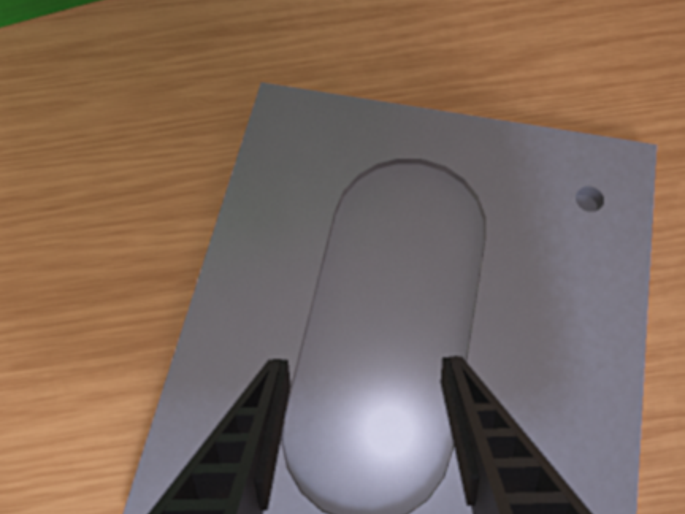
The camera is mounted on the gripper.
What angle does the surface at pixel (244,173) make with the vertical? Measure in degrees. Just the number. 90
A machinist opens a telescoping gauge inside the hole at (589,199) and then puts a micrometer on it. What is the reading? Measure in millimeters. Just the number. 8
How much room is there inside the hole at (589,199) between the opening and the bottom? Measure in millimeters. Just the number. 5
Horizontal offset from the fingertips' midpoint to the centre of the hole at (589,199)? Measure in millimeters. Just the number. 83
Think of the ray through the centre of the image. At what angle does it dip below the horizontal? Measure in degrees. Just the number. 68
